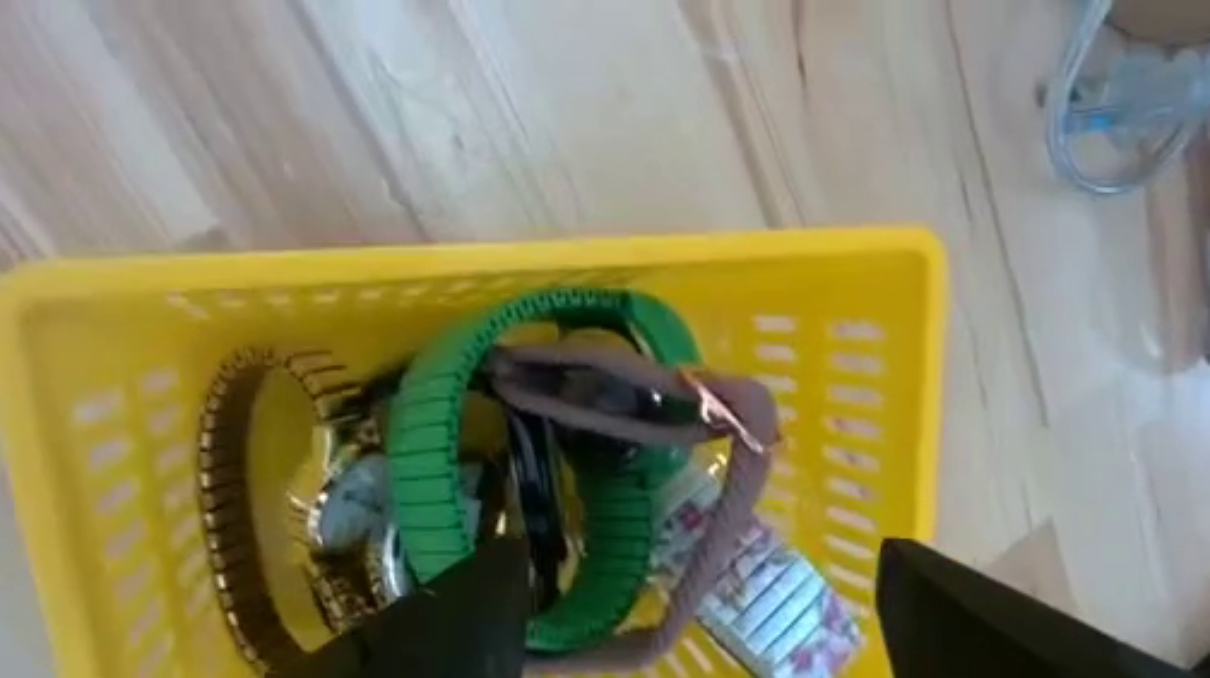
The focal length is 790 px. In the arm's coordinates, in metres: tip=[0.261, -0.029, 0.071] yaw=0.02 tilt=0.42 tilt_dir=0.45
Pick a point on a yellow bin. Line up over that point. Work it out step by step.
Yellow bin: at (463, 272)
Spot straight below the gripper: (594, 487)
Error right in the image ~ -0.027 m
Error up in the image ~ 0.041 m
Image right, in the arm's axes = (cos(yaw), sin(yaw)) = (cos(0.02), sin(0.02)) = (1.000, 0.020)
Image up, in the arm's axes = (-sin(yaw), cos(yaw)) = (-0.020, 1.000)
Move = error right * image right + error up * image up = -0.027 * (1.000, 0.020) + 0.041 * (-0.020, 1.000) = (-0.028, 0.040) m
Goal = tip + move = (0.261, -0.029) + (-0.028, 0.040) = (0.233, 0.011) m
Distance to move = sqrt((-0.028)**2 + 0.040**2) = 0.049 m
Lined up to begin with (within 0.02 m)? 0.049 >= 0.02, so no
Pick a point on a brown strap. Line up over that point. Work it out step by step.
Brown strap: at (739, 472)
Spot straight below the gripper: (594, 487)
Error right in the image ~ 0.018 m
Error up in the image ~ 0.008 m
Image right, in the arm's axes = (cos(yaw), sin(yaw)) = (cos(0.02), sin(0.02)) = (1.000, 0.020)
Image up, in the arm's axes = (-sin(yaw), cos(yaw)) = (-0.020, 1.000)
Move = error right * image right + error up * image up = 0.018 * (1.000, 0.020) + 0.008 * (-0.020, 1.000) = (0.018, 0.008) m
Goal = tip + move = (0.261, -0.029) + (0.018, 0.008) = (0.279, -0.021) m
Distance to move = sqrt(0.018**2 + 0.008**2) = 0.01970 m
Lined up to begin with (within 0.02 m)? 0.01970 < 0.02, so yes
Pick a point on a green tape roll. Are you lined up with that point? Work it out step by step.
Green tape roll: at (439, 412)
Spot straight below the gripper: (594, 487)
Error right in the image ~ -0.031 m
Error up in the image ~ 0.018 m
Image right, in the arm's axes = (cos(yaw), sin(yaw)) = (cos(0.02), sin(0.02)) = (1.000, 0.020)
Image up, in the arm's axes = (-sin(yaw), cos(yaw)) = (-0.020, 1.000)
Move = error right * image right + error up * image up = -0.031 * (1.000, 0.020) + 0.018 * (-0.020, 1.000) = (-0.031, 0.017) m
Goal = tip + move = (0.261, -0.029) + (-0.031, 0.017) = (0.230, -0.012) m
Distance to move = sqrt((-0.031)**2 + 0.017**2) = 0.035 m
Lined up (within 0.02 m)? 0.035 >= 0.02, so no
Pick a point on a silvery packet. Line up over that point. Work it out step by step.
Silvery packet: at (770, 609)
Spot straight below the gripper: (594, 487)
Error right in the image ~ 0.033 m
Error up in the image ~ -0.026 m
Image right, in the arm's axes = (cos(yaw), sin(yaw)) = (cos(0.02), sin(0.02)) = (1.000, 0.020)
Image up, in the arm's axes = (-sin(yaw), cos(yaw)) = (-0.020, 1.000)
Move = error right * image right + error up * image up = 0.033 * (1.000, 0.020) + (-0.026) * (-0.020, 1.000) = (0.034, -0.025) m
Goal = tip + move = (0.261, -0.029) + (0.034, -0.025) = (0.295, -0.054) m
Distance to move = sqrt(0.034**2 + (-0.025)**2) = 0.042 m
Lined up to begin with (within 0.02 m)? 0.042 >= 0.02, so no
